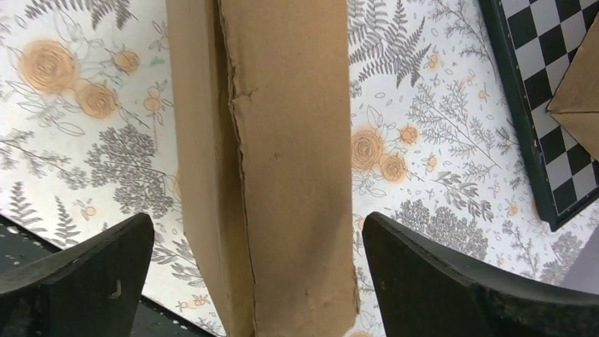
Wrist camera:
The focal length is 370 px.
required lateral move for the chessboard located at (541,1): right
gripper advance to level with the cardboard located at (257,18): 40 millimeters
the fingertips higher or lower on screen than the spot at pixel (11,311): higher
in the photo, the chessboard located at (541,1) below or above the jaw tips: above
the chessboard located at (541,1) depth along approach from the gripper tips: 316 millimeters
